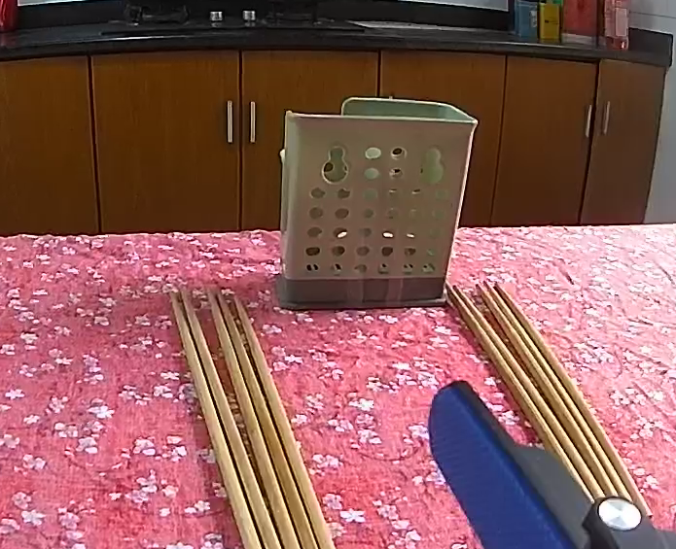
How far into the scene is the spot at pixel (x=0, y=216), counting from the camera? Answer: 1.35m, roughly.
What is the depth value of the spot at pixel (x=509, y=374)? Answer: Its depth is about 0.36m.
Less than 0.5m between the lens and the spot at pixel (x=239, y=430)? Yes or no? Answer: yes
